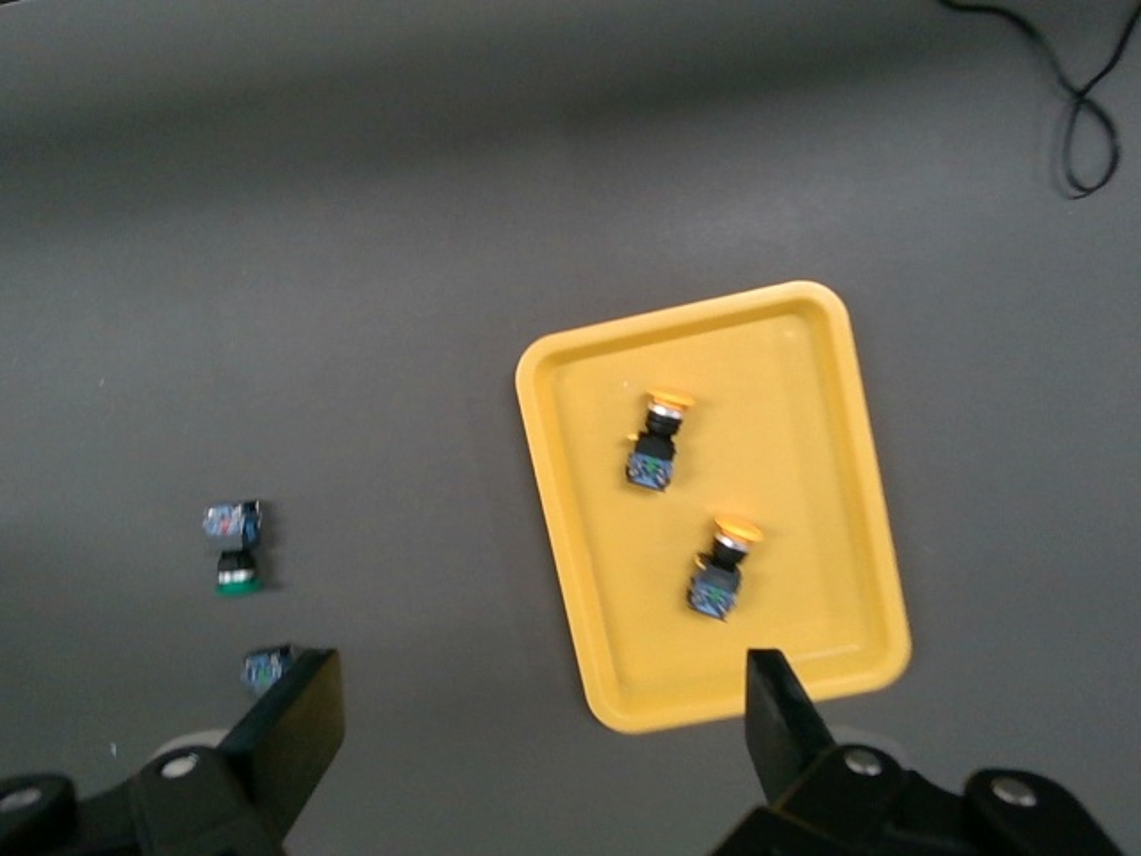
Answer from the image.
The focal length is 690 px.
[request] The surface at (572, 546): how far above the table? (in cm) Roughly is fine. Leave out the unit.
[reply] 3
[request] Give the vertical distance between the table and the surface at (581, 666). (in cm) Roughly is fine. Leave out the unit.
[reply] 2
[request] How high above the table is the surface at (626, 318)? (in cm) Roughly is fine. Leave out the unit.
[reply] 2
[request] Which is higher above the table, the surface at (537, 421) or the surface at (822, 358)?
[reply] surface at (537, 421)
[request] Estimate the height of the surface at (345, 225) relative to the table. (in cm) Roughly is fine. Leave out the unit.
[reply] 0
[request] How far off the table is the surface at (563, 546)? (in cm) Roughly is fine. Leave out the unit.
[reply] 3
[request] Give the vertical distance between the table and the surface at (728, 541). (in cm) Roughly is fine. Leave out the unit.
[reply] 4
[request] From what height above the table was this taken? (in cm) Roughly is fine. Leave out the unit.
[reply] 58
